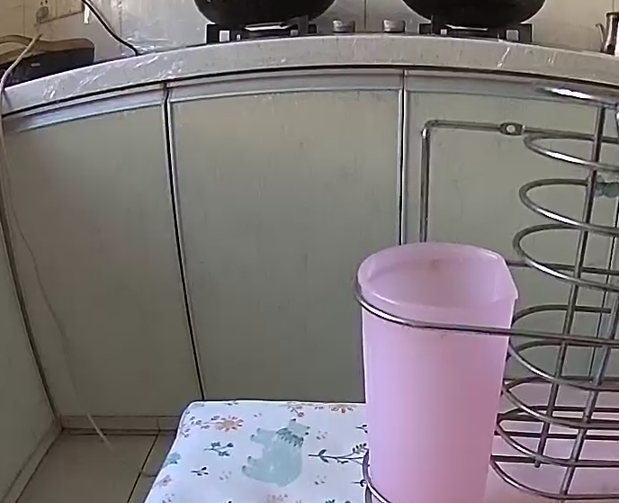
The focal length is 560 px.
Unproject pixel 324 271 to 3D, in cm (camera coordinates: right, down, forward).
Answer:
(2.6, 3.5, 98.7)

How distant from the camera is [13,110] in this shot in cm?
92.5

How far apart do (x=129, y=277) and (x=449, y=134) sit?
626 millimetres

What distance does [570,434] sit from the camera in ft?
0.943

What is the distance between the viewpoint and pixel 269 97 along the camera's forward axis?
0.901 metres

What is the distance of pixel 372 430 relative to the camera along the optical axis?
0.733 ft

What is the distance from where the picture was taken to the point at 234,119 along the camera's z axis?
916mm

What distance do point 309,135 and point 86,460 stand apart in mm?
807

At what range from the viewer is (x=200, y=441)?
0.361 metres

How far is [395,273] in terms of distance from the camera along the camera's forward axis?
8.31 inches

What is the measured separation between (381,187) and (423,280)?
73.6 cm

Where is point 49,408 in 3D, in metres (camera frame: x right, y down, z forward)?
(-0.604, 0.315, 1.134)

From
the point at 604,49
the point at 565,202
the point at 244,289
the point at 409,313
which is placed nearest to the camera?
the point at 409,313

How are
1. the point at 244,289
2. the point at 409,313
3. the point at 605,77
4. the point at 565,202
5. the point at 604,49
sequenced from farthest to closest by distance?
the point at 604,49 > the point at 244,289 > the point at 565,202 > the point at 605,77 > the point at 409,313

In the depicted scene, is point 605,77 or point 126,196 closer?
point 605,77

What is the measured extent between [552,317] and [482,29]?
2.048ft

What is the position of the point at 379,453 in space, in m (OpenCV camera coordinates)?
(0.029, 0.086, 0.225)

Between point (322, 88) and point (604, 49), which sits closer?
point (322, 88)

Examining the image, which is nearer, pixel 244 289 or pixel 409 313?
pixel 409 313

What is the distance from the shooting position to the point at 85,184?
968 mm

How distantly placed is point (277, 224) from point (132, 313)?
33.8 centimetres

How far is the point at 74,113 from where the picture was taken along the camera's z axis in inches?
36.61

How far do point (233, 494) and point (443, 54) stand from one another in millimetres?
754
